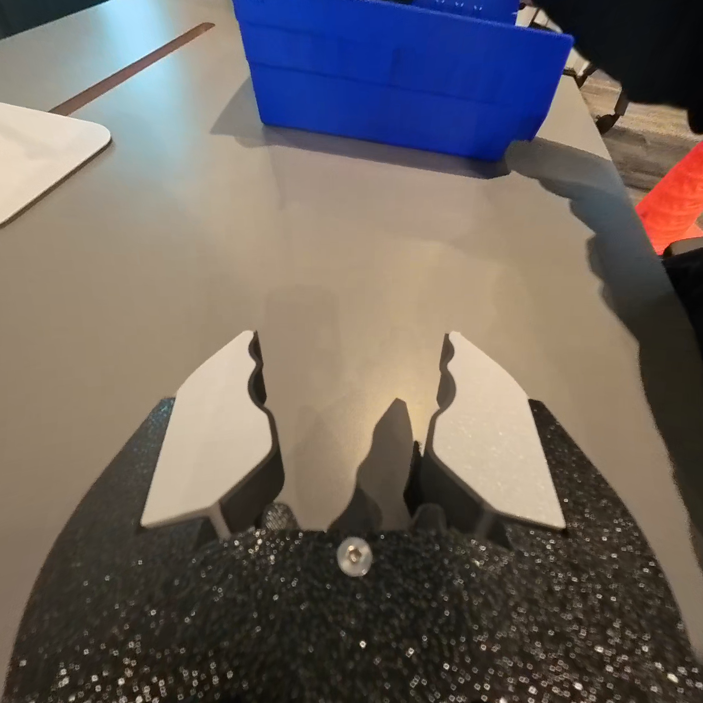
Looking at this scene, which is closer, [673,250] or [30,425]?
[30,425]

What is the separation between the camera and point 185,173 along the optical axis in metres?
0.266

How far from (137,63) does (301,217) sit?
0.349 m

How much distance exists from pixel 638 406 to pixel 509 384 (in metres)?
0.166

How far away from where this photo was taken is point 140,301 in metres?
0.192

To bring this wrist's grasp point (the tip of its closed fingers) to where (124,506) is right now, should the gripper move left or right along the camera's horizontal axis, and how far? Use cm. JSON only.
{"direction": "left", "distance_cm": 4.7}

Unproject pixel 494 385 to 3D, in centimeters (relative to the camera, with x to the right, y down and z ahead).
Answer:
(4.5, 1.1, 9.4)

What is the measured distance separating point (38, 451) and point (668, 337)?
0.402m

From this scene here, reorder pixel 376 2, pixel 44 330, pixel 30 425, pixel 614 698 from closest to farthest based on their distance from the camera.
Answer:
1. pixel 614 698
2. pixel 30 425
3. pixel 44 330
4. pixel 376 2

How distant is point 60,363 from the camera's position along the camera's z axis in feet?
0.543

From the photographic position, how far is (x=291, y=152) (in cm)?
30.0

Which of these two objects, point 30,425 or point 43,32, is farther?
point 43,32

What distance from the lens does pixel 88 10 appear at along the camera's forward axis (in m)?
0.438

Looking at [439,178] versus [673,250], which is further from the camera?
[673,250]

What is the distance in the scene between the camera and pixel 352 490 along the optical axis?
0.148 metres

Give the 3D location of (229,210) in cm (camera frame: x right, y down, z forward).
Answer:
(-10.2, -11.8, 24.6)

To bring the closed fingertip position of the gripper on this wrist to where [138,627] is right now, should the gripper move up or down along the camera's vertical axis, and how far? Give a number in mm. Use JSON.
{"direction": "down", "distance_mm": 48}

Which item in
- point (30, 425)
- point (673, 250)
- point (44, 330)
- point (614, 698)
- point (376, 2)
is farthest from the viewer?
point (673, 250)

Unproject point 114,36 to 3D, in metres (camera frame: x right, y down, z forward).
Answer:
(-0.321, -0.426, 0.399)

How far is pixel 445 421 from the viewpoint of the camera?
0.264 ft

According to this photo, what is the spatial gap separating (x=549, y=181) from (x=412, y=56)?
190 millimetres

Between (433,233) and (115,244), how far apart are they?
0.249m

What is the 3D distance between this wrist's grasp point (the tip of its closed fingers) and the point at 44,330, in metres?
0.185

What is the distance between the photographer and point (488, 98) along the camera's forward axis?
27.4 cm

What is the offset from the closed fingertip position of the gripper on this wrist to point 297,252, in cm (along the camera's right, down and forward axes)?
(-4.2, -6.8, 8.5)

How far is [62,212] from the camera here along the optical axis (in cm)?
22.4
